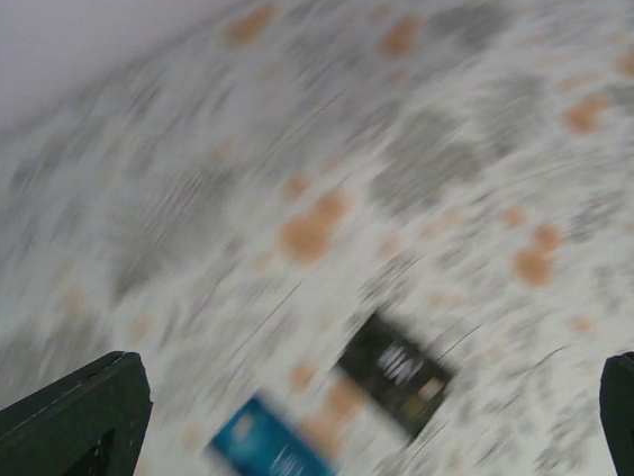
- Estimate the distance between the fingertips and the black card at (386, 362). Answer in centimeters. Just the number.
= 32
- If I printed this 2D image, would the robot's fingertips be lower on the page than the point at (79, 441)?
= no
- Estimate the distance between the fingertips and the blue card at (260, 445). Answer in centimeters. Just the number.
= 31
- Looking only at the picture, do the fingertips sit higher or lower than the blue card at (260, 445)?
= higher
